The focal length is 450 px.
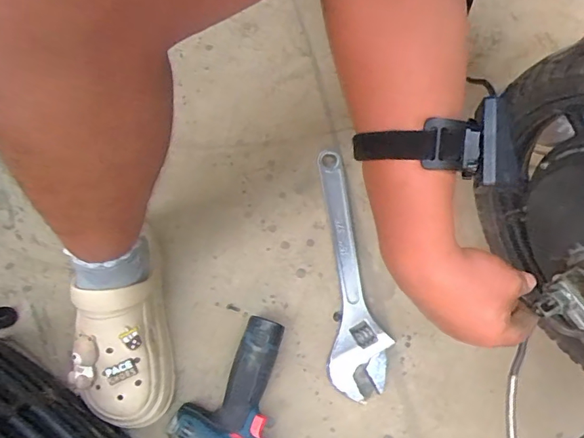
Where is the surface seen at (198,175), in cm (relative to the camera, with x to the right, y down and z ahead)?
(-14.2, -6.6, 69.1)

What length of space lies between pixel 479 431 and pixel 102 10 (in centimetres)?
63.5

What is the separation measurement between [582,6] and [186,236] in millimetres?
793

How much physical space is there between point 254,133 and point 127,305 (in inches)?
12.73

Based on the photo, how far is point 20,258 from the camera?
0.64 meters

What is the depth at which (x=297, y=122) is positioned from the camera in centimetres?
70.7

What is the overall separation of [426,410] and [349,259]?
0.22 meters

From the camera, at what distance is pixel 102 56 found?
0.24m

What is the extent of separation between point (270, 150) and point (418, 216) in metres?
0.40

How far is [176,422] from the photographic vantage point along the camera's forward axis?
549mm

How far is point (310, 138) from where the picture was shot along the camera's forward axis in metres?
0.70

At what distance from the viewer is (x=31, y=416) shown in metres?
0.46

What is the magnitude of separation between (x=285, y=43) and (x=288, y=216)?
299 mm

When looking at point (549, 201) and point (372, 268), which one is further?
point (372, 268)

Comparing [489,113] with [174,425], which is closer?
[489,113]

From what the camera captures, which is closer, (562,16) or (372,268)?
(372,268)

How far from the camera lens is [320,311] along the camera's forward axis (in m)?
0.64

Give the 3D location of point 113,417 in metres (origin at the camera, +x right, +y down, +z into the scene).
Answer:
(-0.213, 0.237, 0.542)

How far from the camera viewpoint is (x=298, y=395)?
60.2cm

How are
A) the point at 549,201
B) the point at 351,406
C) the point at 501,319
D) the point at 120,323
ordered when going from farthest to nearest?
the point at 351,406
the point at 120,323
the point at 549,201
the point at 501,319

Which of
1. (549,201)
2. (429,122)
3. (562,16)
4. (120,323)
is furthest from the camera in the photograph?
(562,16)

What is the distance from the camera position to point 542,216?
47.2cm

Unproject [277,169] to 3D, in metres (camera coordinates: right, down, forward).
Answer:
(-0.021, -0.075, 0.692)
